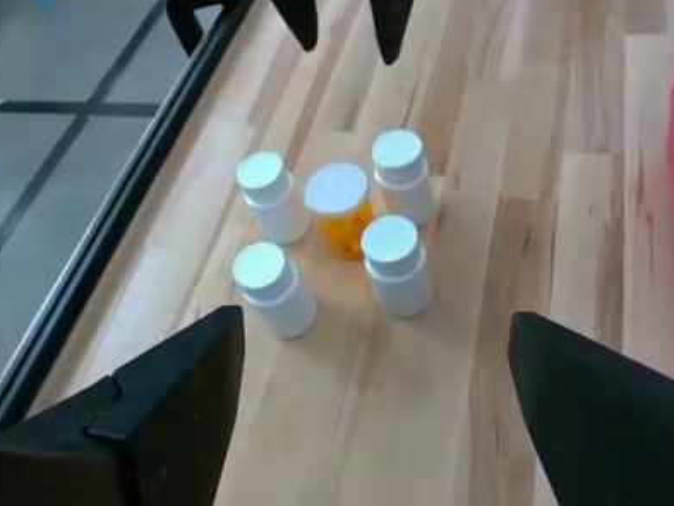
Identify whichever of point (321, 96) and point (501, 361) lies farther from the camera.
point (321, 96)
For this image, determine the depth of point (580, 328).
about 35.8 centimeters
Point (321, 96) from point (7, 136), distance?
about 214.3 centimeters
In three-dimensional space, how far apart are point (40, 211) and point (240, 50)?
about 155.9 centimeters
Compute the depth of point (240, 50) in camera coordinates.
about 62.1 centimeters
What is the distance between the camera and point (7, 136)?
about 220.9 centimeters
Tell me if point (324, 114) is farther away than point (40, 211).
no
